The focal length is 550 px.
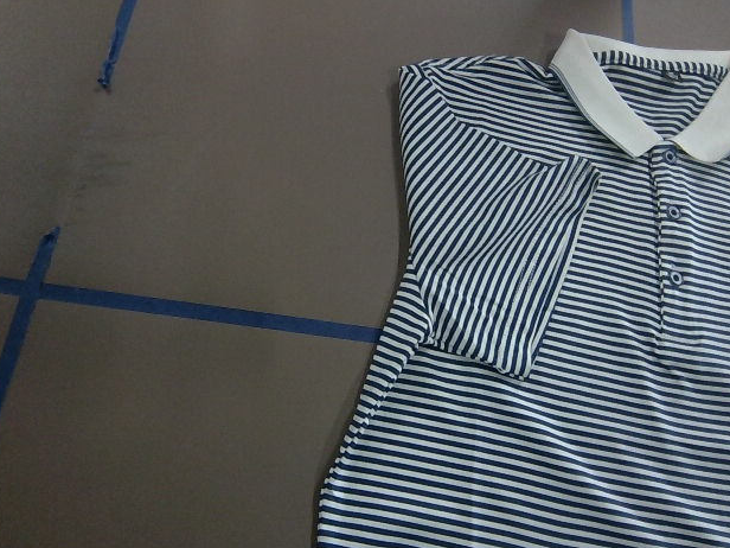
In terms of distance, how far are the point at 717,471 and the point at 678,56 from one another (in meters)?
0.328

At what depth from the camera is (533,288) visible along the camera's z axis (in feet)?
1.193

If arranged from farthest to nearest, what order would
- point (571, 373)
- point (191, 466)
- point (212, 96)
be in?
point (212, 96)
point (571, 373)
point (191, 466)

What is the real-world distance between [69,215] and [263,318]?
0.456ft

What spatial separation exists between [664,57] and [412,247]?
0.285 m

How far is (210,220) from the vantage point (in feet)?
1.171

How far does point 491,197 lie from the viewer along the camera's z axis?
388mm

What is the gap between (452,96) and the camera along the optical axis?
1.358ft

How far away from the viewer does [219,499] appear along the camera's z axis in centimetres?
30.2

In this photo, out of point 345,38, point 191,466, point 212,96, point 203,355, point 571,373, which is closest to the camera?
point 191,466

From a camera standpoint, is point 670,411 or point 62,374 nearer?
point 62,374

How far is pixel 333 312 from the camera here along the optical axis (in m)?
0.348

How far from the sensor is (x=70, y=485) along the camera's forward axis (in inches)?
11.58

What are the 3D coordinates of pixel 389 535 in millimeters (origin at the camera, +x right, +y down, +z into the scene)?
(13, 145, 304)

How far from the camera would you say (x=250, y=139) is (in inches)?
14.99

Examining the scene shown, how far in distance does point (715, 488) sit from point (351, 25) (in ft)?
1.330

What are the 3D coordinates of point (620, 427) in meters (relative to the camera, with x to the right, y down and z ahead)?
(0.159, 0.096, 0.343)

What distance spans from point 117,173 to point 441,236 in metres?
0.216

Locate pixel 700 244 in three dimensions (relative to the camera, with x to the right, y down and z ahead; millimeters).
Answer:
(243, -21, 399)

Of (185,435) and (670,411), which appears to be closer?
(185,435)

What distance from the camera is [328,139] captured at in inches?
15.35

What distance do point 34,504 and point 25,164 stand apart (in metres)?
0.208

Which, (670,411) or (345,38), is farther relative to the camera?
(345,38)
